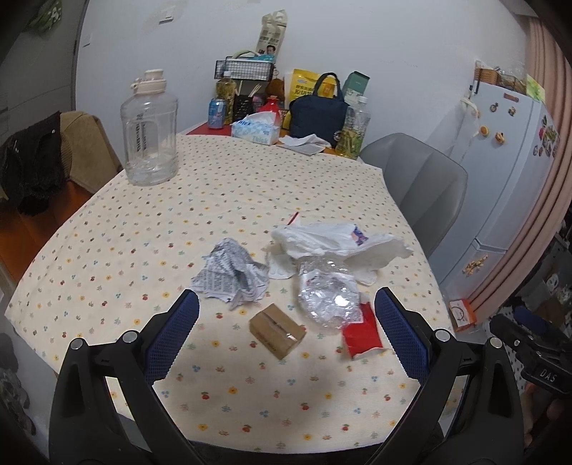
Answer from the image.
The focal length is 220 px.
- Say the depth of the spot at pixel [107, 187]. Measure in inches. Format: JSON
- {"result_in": 13.2}
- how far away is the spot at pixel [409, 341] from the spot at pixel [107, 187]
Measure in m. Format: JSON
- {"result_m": 0.508}
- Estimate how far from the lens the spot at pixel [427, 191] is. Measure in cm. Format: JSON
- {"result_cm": 67.9}
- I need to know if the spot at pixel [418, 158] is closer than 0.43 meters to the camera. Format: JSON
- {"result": false}
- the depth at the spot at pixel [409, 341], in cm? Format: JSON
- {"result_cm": 6.8}
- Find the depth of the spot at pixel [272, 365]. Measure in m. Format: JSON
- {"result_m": 0.181}
